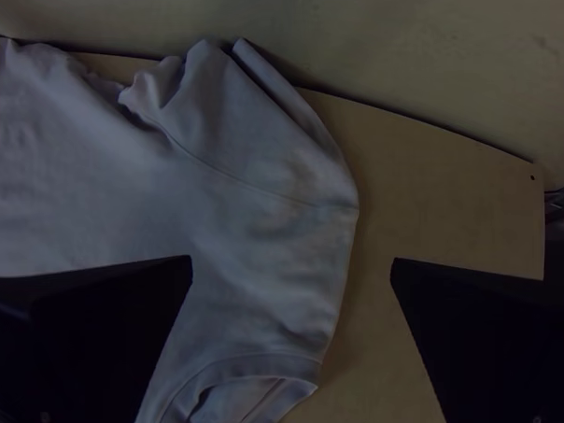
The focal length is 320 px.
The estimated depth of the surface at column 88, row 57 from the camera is 11.5 inches.
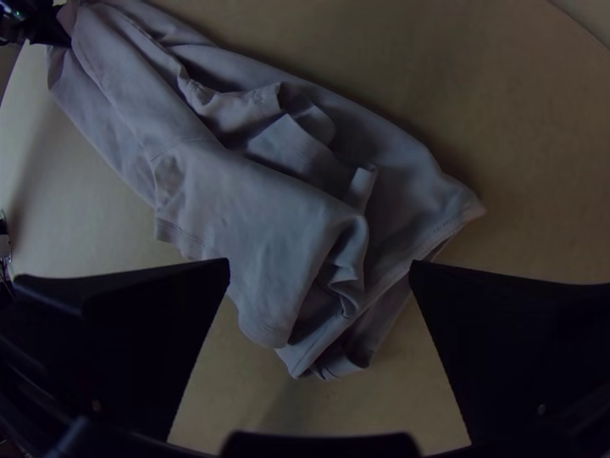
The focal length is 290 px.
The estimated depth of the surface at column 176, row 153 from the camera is 7.9 inches.
